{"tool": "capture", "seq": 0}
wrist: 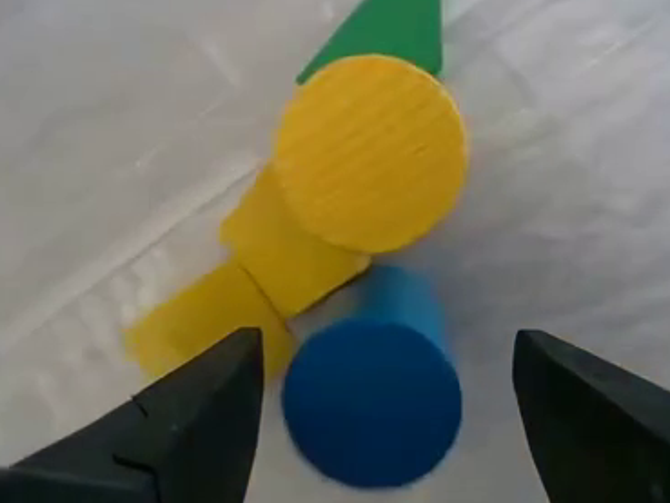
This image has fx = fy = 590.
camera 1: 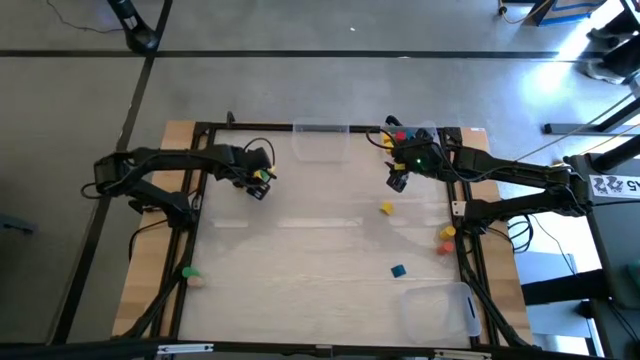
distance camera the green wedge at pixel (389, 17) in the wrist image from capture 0 about 128 mm
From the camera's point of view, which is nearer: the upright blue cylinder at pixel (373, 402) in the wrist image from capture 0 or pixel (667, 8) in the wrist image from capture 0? the upright blue cylinder at pixel (373, 402) in the wrist image from capture 0
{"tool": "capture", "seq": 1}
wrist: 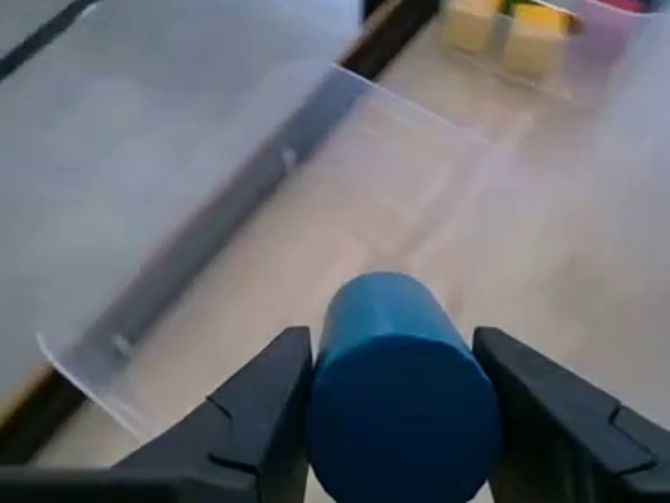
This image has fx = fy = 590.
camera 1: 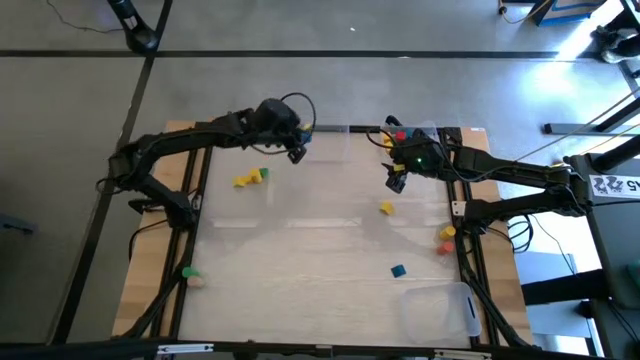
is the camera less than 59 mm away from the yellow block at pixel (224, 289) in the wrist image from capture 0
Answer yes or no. no
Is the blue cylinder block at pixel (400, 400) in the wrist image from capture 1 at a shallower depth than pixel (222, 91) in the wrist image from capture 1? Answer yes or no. yes
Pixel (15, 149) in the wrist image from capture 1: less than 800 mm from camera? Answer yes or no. no
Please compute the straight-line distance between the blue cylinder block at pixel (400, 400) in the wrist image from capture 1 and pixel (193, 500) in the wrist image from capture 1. about 42 mm
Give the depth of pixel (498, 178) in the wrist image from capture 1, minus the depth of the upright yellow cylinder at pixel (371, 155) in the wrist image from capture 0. 272 mm
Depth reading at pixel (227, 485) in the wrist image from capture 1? about 53 mm
